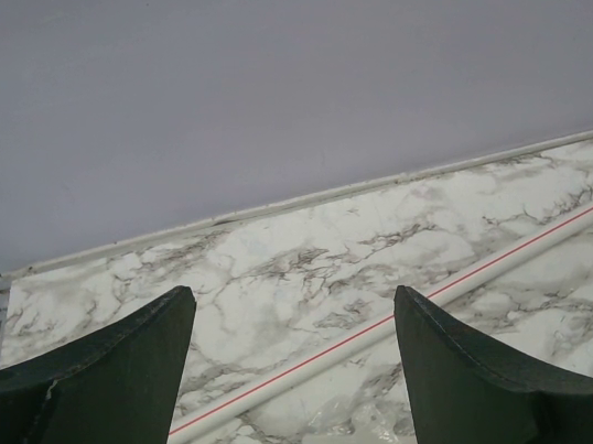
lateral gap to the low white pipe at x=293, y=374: Left 14 millimetres
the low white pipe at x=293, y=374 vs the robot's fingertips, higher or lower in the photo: Lower
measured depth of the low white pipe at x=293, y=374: 468 millimetres
